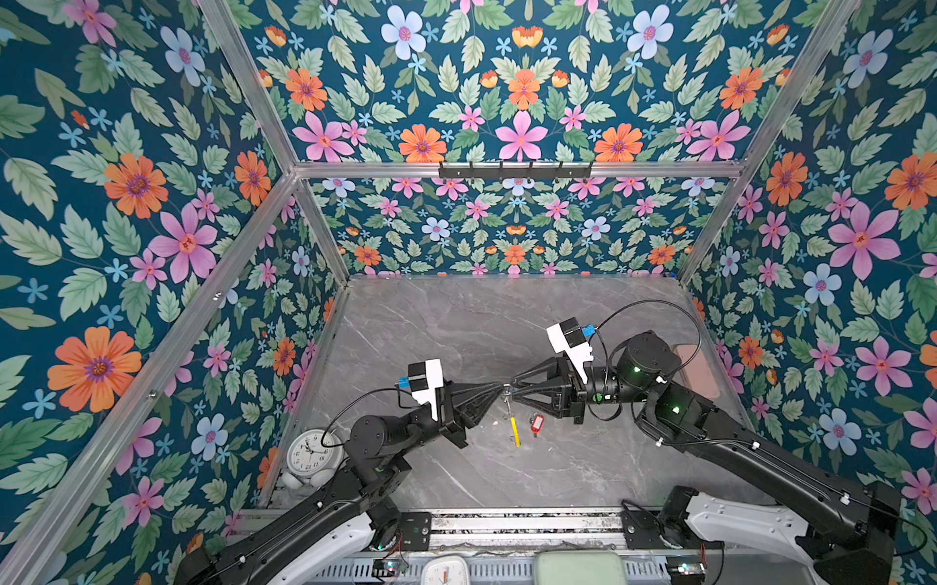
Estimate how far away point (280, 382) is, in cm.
93.8
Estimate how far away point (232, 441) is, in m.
0.77
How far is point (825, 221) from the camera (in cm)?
74.3
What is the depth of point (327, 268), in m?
1.19
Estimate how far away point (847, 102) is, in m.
0.70
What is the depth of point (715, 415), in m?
0.49
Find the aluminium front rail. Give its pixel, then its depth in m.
(552, 529), 0.768 m
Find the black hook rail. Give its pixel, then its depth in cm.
(500, 172), 93.4 cm
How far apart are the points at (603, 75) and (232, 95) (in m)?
0.80
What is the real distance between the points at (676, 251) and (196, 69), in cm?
130.6
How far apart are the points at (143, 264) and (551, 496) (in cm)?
88.0
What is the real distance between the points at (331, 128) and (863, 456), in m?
1.33
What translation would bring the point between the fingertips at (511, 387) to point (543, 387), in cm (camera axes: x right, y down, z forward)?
4.5, -0.7, -3.1
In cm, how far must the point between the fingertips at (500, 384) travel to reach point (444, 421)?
10.1
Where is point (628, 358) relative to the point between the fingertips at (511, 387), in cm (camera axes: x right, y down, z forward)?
15.3, -5.4, -6.7
